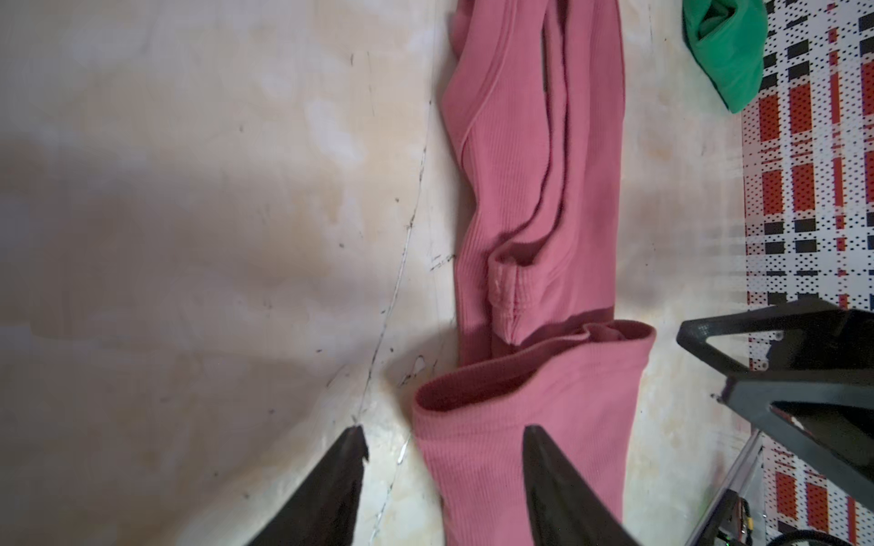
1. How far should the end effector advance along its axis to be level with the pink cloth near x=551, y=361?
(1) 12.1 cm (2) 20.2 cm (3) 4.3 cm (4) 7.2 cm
3
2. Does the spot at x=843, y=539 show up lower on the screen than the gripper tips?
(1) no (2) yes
2
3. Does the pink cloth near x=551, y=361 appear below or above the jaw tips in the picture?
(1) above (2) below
1
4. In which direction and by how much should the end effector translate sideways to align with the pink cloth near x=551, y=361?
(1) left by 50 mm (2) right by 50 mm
2
